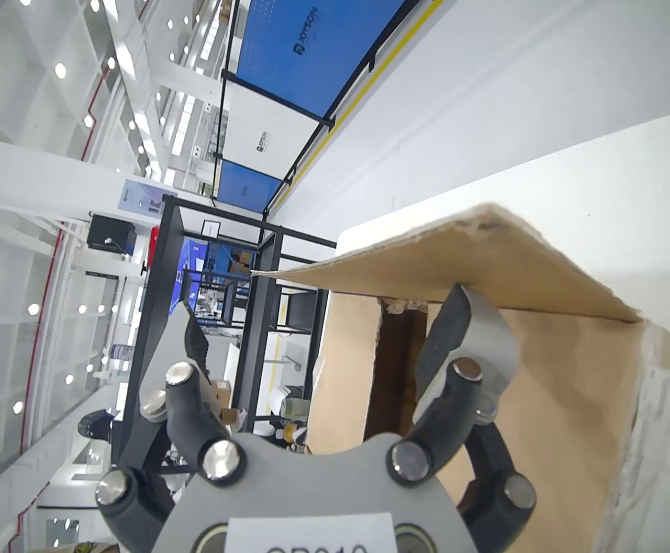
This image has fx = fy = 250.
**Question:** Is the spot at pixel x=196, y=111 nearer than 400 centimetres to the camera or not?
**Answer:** no

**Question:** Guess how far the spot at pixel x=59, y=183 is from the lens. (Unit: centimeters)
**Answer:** 264.5 centimetres

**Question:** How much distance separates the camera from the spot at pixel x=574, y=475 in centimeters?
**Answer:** 10.9 centimetres

